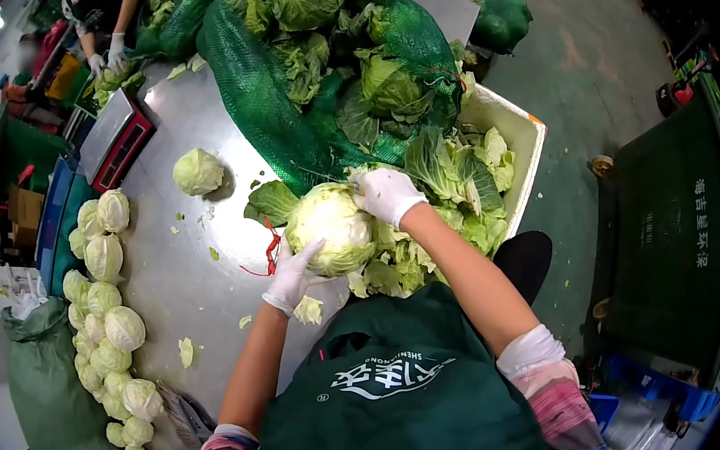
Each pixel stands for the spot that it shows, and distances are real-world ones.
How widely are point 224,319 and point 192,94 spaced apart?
26.69 inches

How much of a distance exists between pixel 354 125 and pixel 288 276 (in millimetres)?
369

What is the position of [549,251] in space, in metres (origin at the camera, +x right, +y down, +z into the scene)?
(0.447, 0.061, 0.528)

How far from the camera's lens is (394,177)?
39.2 cm

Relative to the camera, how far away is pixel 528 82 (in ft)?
5.93

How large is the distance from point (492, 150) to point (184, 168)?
2.896ft

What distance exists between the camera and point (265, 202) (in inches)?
23.34

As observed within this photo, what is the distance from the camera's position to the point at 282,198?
0.59 meters

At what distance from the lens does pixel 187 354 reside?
55.2cm

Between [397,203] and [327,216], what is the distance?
116 millimetres

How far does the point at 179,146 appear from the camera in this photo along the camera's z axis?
64.5 centimetres

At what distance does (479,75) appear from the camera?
1228mm

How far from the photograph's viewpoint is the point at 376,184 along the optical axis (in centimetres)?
38.9

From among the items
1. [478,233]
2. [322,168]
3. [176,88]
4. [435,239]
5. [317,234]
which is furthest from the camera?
[176,88]

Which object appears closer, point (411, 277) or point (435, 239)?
point (435, 239)

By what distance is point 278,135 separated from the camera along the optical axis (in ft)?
1.57

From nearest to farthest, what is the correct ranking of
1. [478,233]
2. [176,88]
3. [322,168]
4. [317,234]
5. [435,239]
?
[435,239], [317,234], [322,168], [478,233], [176,88]

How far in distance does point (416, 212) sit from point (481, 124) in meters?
0.68

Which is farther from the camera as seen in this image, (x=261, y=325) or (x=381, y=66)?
(x=381, y=66)

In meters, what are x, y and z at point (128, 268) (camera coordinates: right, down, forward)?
(-0.715, 0.135, 0.613)

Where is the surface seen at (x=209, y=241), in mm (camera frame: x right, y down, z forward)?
(-368, 40, 597)

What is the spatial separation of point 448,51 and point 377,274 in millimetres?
512

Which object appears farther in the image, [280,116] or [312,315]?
[312,315]
